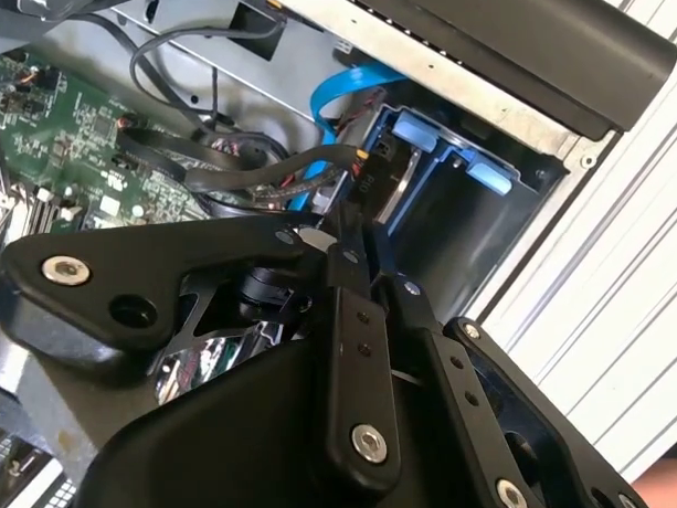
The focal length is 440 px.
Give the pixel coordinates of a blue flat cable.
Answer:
(344, 91)

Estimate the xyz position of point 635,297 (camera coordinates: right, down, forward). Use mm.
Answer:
(230, 34, 335)

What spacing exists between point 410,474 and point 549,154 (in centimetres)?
11.8

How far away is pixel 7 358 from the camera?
7.0cm

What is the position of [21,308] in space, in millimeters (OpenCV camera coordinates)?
(-48, 8, 66)

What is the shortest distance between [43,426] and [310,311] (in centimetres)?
5.7

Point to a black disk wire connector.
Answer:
(366, 177)

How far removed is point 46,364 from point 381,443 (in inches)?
2.08

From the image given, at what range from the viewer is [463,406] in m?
0.08

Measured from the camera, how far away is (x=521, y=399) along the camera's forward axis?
0.327 ft

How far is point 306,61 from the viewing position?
20.8 cm

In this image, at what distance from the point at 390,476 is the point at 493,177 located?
0.400ft

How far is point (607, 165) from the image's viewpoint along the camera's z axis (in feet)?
1.00

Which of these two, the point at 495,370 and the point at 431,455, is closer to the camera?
the point at 431,455

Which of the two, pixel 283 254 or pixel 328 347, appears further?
pixel 283 254

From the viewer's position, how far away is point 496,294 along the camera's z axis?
0.17 metres

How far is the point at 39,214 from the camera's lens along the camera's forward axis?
0.33m

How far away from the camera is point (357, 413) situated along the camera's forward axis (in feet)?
0.23

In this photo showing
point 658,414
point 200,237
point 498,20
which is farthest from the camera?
point 658,414
